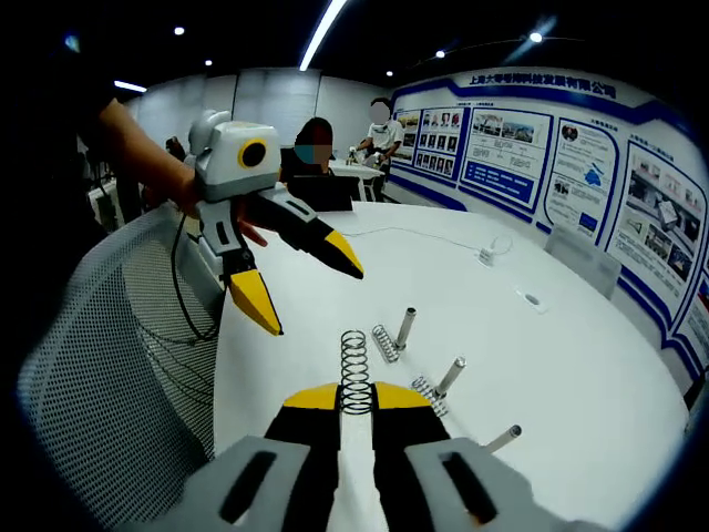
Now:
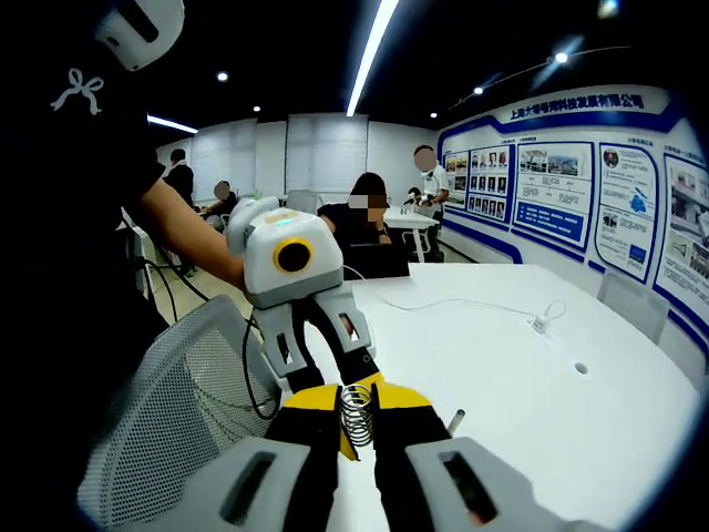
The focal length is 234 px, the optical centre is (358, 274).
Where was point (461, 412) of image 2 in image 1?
[411, 311]
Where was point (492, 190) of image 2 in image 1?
[441, 148]
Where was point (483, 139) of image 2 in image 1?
[438, 99]
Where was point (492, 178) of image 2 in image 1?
[442, 137]
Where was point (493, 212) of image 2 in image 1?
[441, 169]
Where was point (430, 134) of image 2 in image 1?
[383, 92]
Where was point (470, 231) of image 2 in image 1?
[415, 186]
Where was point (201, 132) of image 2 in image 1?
[149, 90]
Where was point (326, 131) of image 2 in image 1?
[276, 85]
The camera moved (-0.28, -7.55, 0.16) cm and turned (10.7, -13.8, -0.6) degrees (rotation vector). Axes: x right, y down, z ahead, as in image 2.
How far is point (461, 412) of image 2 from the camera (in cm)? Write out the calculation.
Same point in image 1: (411, 311)
Lens distortion: too large to triangulate
Depth by eye ~ 21.9 cm
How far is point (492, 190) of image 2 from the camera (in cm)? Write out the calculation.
Same point in image 1: (441, 148)
Lens distortion: too large to triangulate
Depth by eye ~ 276.5 cm
